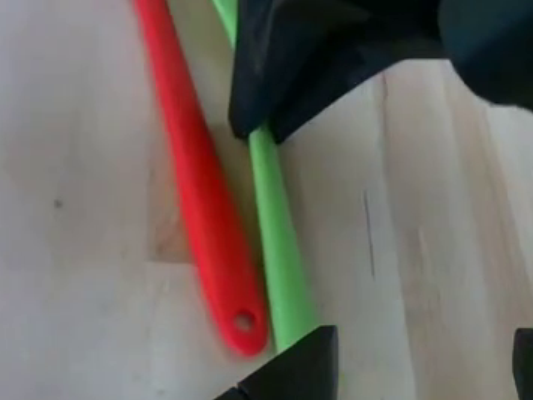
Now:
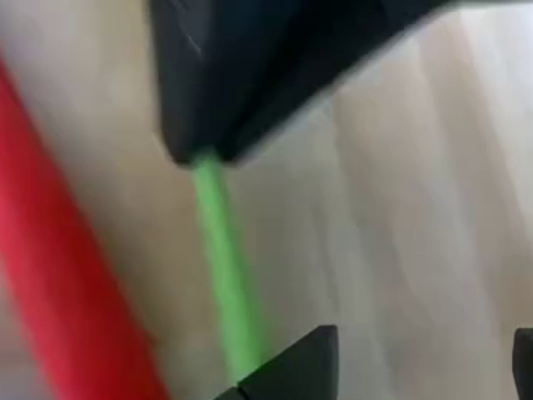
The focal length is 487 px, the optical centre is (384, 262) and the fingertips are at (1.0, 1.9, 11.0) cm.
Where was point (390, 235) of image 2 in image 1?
[417, 243]
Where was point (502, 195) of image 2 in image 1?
[506, 230]
